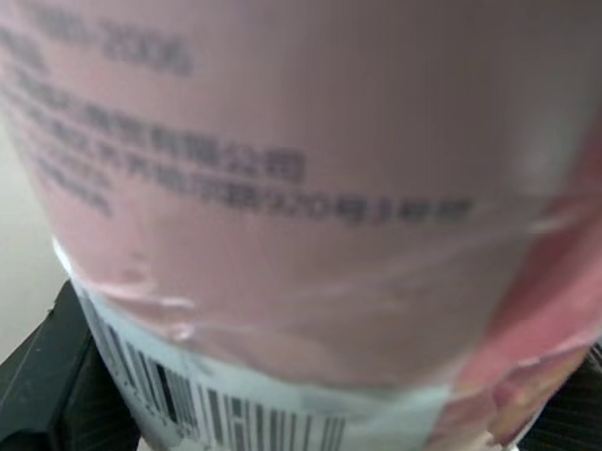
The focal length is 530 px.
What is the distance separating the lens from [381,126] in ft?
0.136

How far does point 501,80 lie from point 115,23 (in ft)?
0.099

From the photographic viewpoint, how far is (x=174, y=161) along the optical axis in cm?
4.5

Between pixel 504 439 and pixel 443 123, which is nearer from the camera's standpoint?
pixel 443 123

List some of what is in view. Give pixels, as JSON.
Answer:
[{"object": "tube", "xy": [294, 158]}]

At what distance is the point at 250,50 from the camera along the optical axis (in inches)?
1.53

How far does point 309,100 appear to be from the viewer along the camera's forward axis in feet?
0.132

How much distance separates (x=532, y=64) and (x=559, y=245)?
0.020 metres

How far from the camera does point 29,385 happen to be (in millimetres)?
60

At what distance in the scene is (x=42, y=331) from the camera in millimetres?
66

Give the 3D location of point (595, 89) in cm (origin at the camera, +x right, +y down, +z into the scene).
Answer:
(2.4, -1.1, 4.4)

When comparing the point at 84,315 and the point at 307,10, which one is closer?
the point at 307,10

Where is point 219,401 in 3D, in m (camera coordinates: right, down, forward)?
(-0.008, 0.018, 0.055)

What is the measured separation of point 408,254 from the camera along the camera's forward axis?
0.048 metres

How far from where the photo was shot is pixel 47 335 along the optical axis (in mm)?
66
